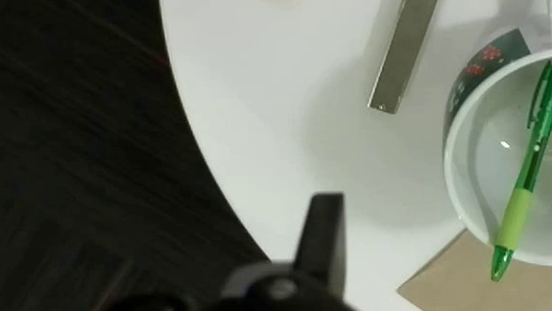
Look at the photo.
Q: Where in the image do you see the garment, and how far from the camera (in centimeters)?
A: Not in this picture.
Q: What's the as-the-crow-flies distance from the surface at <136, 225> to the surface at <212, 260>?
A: 15.6 centimeters.
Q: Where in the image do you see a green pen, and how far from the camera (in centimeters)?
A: <532, 169>, 33.1 centimeters
